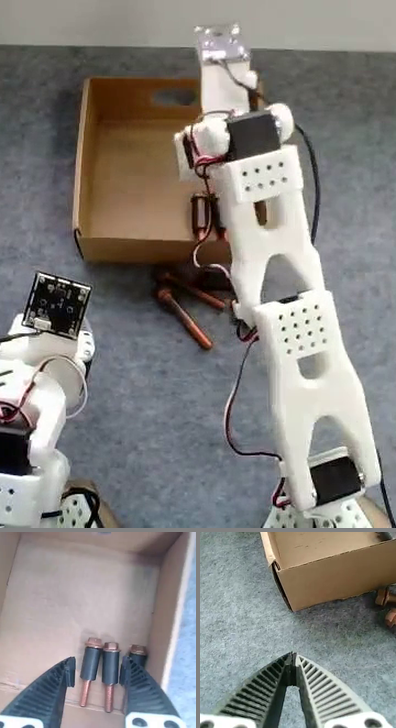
the spot at (x=368, y=538) depth: 22.0 cm.
distant one of the spot at (x=318, y=656), the spot at (x=343, y=712): The spot at (x=318, y=656).
the spot at (x=379, y=584) depth from viewpoint: 18.5 cm.
farther from viewpoint the spot at (x=387, y=675) vs the spot at (x=250, y=663): The spot at (x=250, y=663).
the spot at (x=337, y=610) depth value: 19.2 cm.
est. distance the spot at (x=250, y=663) to the spot at (x=318, y=656): 6.0 cm.
